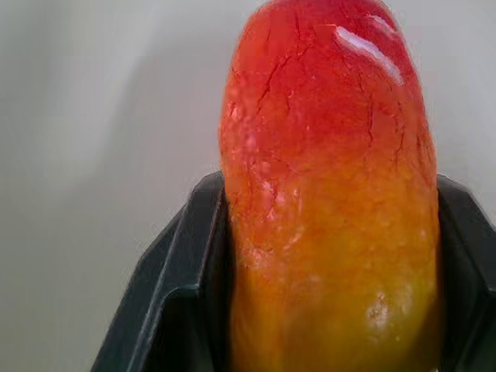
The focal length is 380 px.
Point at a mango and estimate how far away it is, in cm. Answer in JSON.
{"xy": [327, 145], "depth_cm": 6.2}
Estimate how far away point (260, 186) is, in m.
0.062
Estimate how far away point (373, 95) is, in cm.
6.7
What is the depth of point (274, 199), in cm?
6.1
